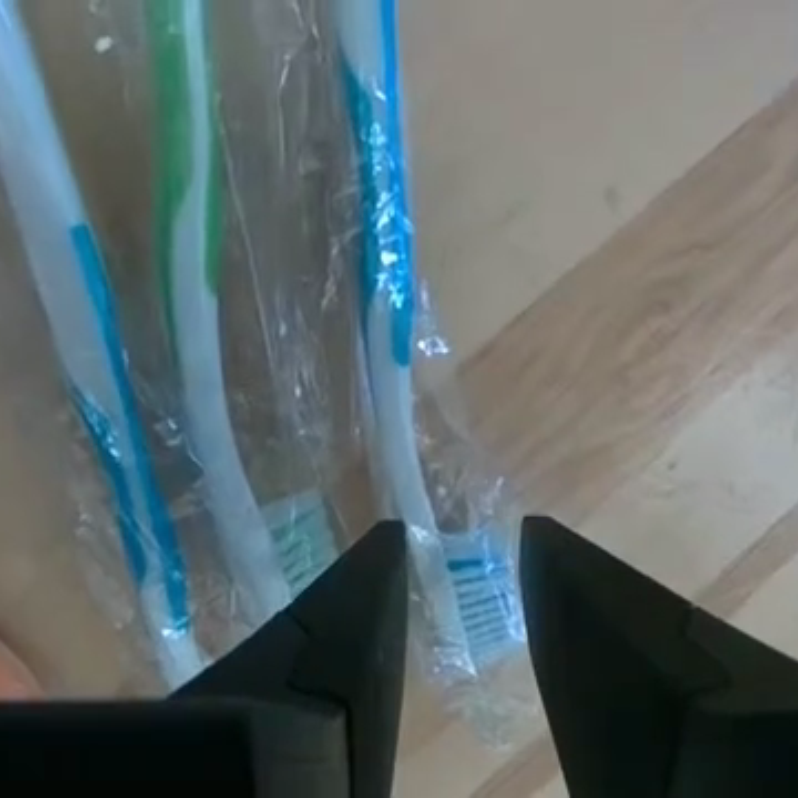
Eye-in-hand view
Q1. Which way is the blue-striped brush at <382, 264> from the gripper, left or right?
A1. left

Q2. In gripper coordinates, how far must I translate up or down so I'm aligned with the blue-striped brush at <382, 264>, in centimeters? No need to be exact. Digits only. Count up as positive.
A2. 4

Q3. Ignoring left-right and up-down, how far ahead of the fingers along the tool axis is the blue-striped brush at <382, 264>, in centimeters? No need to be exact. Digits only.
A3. 1

